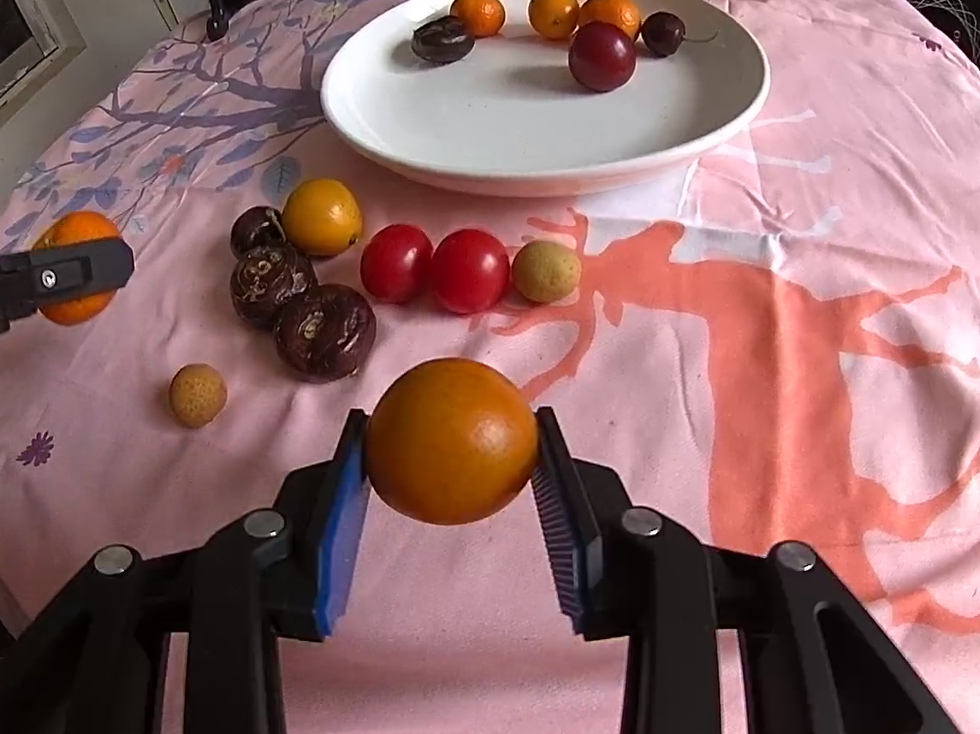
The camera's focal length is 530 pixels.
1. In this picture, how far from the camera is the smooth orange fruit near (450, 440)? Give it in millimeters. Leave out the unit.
99
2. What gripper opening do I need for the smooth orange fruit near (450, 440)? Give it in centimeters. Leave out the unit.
3.6
